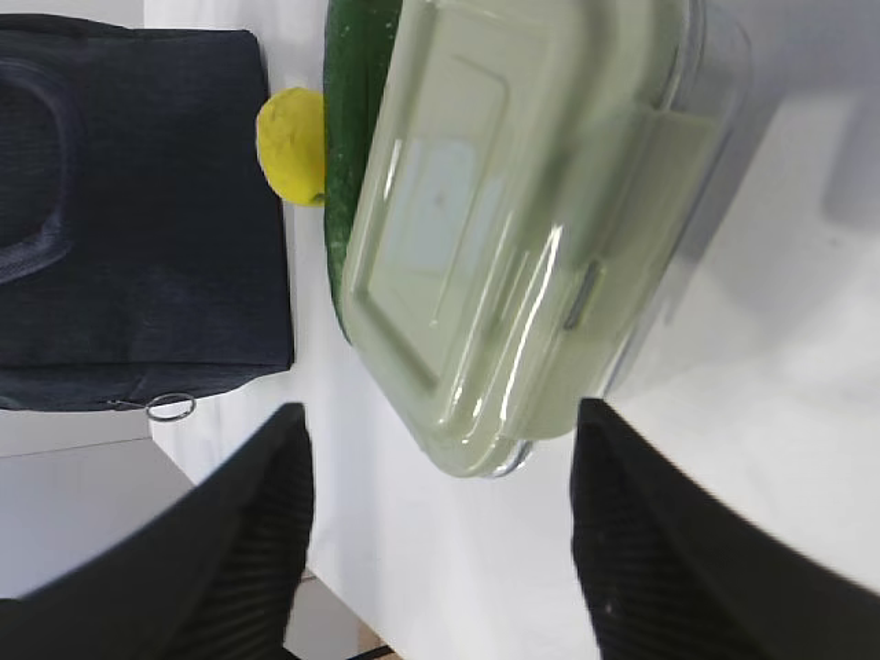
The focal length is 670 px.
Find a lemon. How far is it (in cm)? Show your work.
Position in the image: (292, 147)
Opposite edges: (291, 90), (291, 202)
Size in the image = 202 - 90 = 112 px
Actual size ~ 5.6 cm
Distance from the camera = focal length * actual size / size in the image = 670 * 5.6 / 112 = 33.5 cm
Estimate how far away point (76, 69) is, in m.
0.38
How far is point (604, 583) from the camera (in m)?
0.10
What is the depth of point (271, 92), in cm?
44.9
